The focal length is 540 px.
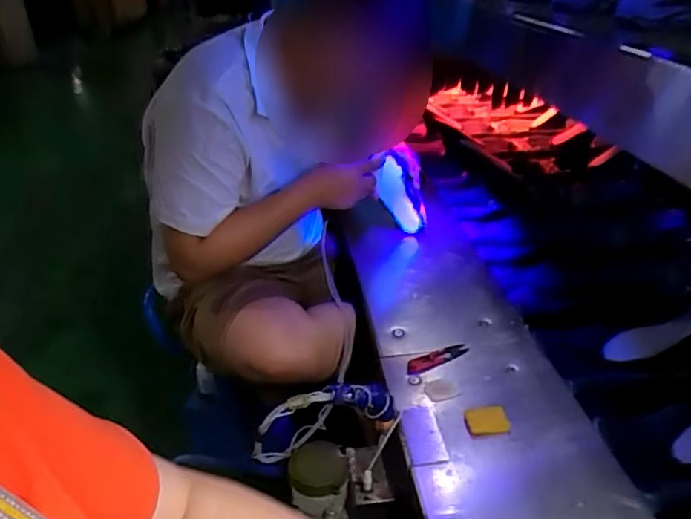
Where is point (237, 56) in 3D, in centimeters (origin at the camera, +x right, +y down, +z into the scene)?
(-17.8, -33.3, 88.9)

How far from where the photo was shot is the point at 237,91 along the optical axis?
2.994 ft

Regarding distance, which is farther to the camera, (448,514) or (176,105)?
(176,105)

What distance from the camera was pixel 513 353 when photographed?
799mm

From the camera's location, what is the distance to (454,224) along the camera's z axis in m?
1.200

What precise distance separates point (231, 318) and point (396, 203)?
0.407 m

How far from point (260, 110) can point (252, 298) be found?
1.077 feet

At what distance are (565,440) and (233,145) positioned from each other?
63.9cm

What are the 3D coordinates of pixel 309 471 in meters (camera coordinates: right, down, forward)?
(-0.045, 0.265, 0.666)

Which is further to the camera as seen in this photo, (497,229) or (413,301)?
(497,229)

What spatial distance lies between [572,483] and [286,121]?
718 millimetres

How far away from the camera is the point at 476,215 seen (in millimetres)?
1282

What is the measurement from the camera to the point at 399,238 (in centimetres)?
110.9

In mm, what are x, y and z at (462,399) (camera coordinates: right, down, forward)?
(156, 188, 715)

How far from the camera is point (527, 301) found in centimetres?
100.9

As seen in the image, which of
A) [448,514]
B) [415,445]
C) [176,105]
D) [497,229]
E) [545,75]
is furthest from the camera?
[497,229]

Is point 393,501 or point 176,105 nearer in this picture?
point 393,501

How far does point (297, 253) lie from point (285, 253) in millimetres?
34

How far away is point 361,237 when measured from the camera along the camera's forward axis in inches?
44.40

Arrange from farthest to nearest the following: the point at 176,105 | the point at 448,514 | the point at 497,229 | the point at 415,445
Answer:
1. the point at 497,229
2. the point at 176,105
3. the point at 415,445
4. the point at 448,514

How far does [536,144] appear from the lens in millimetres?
1745

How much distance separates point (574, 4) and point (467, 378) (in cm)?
60.7

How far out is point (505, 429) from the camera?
2.193 ft
